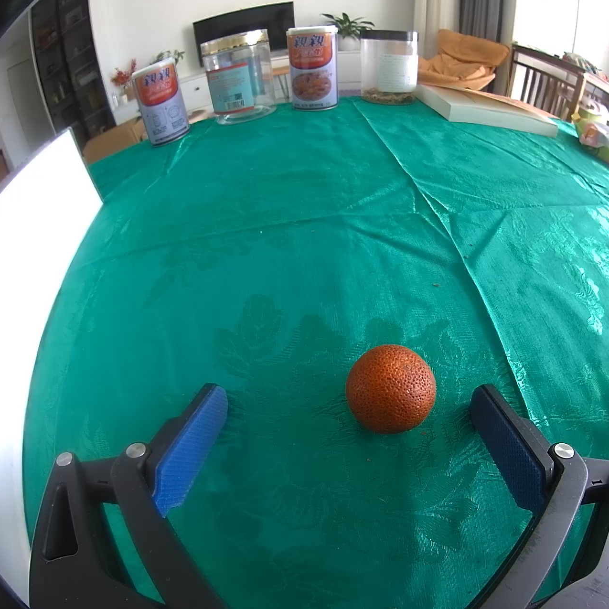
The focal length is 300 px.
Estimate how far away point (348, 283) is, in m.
0.147
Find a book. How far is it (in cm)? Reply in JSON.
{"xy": [486, 110], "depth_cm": 29.5}
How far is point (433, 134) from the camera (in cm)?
27.0
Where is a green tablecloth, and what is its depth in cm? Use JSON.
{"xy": [302, 218], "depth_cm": 18.0}
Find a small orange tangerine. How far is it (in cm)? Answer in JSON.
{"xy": [390, 388], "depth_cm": 8.7}
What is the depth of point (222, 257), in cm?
16.1
